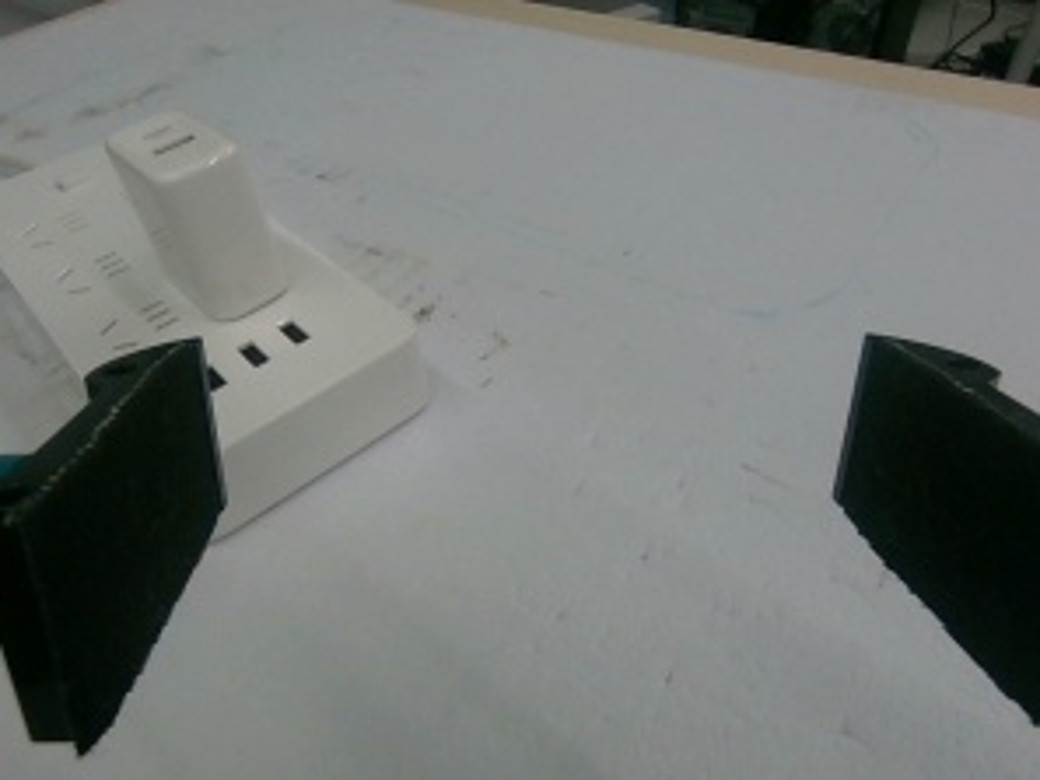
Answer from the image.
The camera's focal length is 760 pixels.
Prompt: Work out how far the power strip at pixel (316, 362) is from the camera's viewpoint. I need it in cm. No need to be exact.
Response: The power strip at pixel (316, 362) lies at roughly 22 centimetres from the camera.

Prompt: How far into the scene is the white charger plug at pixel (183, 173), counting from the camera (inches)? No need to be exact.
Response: The range from the camera to the white charger plug at pixel (183, 173) is 8 inches.

